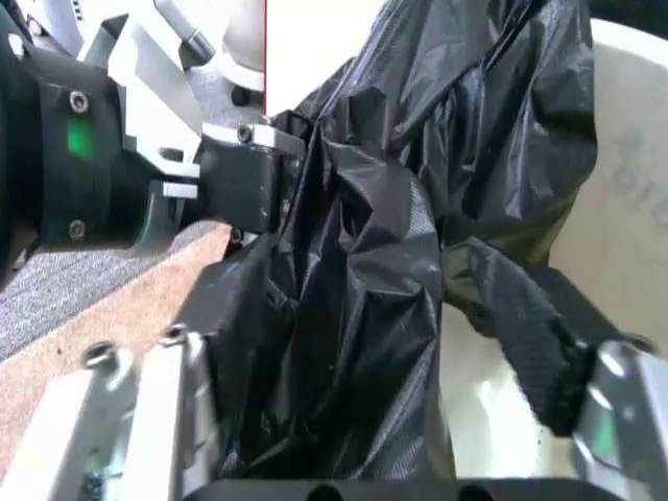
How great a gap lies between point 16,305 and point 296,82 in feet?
1.829

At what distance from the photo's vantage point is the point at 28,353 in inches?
19.80

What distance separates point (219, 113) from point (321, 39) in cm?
60.2

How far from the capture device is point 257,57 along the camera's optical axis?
3.298 ft

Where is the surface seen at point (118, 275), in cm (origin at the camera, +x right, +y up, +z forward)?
(-39.0, -3.3, 62.2)

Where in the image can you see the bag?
(418,157)

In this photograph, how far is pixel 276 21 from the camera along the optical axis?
0.641 m

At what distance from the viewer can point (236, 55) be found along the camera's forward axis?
104.7 centimetres

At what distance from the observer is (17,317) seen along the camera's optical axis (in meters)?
0.537

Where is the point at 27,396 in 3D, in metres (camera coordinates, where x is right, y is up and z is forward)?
(-0.418, -0.150, 0.465)

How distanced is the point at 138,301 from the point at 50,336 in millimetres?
125

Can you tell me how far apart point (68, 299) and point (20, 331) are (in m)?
0.069

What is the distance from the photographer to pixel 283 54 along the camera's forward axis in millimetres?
657

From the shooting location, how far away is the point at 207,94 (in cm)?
114.1

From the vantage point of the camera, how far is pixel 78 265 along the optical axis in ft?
2.034
